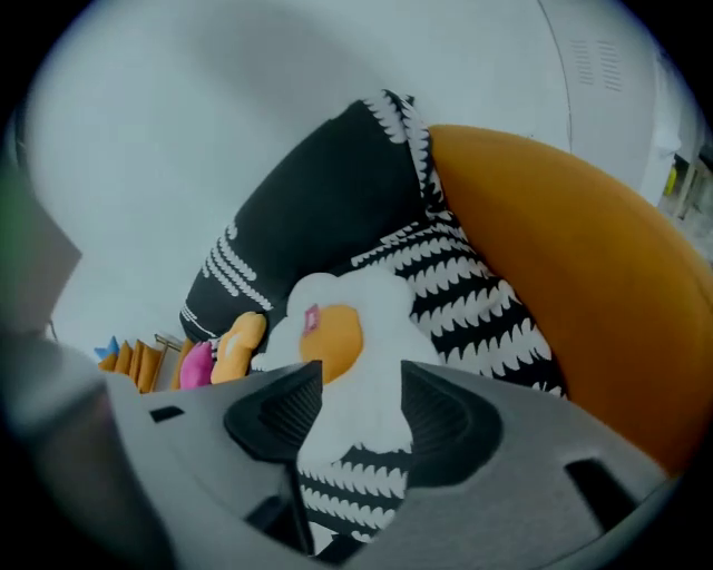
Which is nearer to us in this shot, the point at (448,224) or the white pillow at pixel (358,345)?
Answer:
the white pillow at pixel (358,345)
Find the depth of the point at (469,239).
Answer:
27.0 cm
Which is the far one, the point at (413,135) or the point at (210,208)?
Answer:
the point at (210,208)
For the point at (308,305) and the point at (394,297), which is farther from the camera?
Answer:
the point at (308,305)
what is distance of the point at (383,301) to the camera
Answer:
24.5 cm
